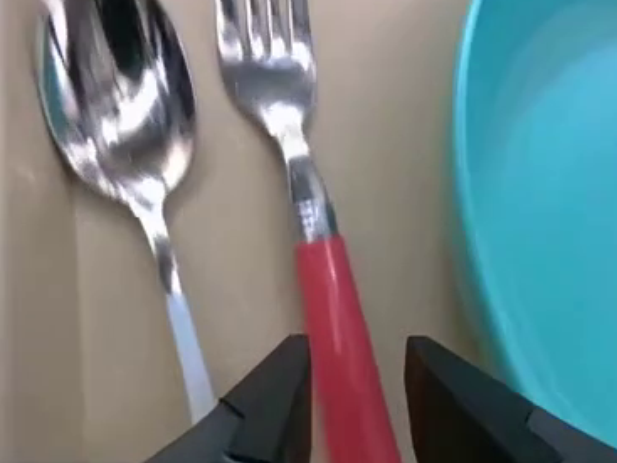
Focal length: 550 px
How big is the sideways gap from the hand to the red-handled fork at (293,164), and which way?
left by 1.8 cm
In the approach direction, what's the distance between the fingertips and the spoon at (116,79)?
5.3 cm
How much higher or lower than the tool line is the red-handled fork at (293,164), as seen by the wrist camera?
up by 3.1 cm
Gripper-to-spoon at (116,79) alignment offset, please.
left by 6.4 cm; up by 5.3 cm
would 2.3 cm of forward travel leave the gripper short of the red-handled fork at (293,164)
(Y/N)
Y
